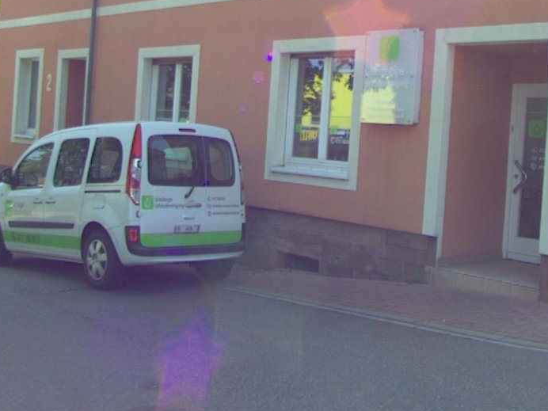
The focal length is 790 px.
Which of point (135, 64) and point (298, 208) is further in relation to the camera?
point (135, 64)

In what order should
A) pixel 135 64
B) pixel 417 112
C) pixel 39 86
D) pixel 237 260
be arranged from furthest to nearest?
pixel 39 86, pixel 135 64, pixel 237 260, pixel 417 112

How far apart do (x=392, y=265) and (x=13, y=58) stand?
29.4ft

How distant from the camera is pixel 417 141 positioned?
8075mm

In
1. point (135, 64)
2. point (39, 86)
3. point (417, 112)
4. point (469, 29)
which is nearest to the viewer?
point (469, 29)

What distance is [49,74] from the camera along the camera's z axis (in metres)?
13.8

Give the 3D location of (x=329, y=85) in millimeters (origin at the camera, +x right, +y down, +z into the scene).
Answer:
(611, -1276, 8651)

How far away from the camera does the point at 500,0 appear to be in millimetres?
7255

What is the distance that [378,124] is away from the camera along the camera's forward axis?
8.27 metres

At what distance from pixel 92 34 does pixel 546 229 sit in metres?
7.86

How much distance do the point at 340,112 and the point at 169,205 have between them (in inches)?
81.1

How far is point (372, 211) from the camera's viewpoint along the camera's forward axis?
27.3ft

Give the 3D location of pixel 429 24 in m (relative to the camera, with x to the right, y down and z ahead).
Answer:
(1.53, -1.73, 7.78)

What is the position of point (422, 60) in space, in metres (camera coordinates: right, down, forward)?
(1.50, -1.42, 8.03)

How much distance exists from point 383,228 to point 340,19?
2.24 meters

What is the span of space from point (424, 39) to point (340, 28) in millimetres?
935

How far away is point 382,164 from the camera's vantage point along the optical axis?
8258 mm

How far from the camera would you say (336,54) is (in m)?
8.51

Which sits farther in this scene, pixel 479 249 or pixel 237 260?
pixel 237 260

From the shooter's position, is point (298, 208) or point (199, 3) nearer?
point (298, 208)

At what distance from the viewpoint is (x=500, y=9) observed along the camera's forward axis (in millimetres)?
7242

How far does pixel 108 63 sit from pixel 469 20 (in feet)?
20.4

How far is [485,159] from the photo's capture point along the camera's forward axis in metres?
9.00
